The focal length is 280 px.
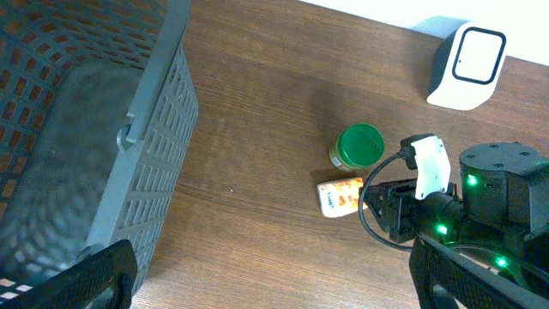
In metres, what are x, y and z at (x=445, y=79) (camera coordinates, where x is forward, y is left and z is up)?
(0.473, -0.291, 0.130)

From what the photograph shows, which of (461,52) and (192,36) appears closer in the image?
(461,52)

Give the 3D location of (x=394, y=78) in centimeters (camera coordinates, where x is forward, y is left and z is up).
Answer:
(53.5, -22.9, 14.8)

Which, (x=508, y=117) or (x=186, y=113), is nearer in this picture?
(x=186, y=113)

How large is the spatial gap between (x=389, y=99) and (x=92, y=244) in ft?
1.67

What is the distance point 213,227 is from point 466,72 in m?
0.50

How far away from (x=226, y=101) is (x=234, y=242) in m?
0.25

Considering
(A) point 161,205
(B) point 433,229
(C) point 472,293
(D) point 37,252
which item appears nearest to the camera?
(C) point 472,293

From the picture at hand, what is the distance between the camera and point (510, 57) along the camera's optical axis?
555mm

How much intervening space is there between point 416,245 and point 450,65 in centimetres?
48.9

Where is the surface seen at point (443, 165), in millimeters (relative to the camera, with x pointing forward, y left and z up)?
(337, -205, -12)

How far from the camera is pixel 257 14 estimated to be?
0.54 metres

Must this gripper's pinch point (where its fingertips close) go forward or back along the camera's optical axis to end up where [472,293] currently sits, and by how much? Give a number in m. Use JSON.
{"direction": "back", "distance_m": 0.030}

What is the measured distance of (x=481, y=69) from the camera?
0.47 m

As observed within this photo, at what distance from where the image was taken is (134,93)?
0.49 meters

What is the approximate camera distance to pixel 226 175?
48.7 cm

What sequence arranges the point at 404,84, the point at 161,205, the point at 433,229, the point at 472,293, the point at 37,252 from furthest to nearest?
1. the point at 404,84
2. the point at 37,252
3. the point at 161,205
4. the point at 433,229
5. the point at 472,293

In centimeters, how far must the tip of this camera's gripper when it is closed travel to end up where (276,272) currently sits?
40.3

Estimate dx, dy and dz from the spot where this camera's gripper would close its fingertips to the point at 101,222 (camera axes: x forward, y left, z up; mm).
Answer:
(116, 132, -18)

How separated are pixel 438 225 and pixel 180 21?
0.33 m

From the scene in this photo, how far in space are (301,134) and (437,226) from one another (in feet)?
0.88

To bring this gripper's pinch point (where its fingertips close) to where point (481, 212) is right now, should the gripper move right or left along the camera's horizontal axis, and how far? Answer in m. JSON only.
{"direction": "right", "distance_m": 0.190}

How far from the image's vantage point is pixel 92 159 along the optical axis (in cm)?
46.8

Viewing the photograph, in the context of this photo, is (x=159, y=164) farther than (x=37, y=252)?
No

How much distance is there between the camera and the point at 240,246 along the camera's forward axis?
0.47 m

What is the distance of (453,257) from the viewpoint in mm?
75

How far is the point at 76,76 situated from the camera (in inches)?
19.20
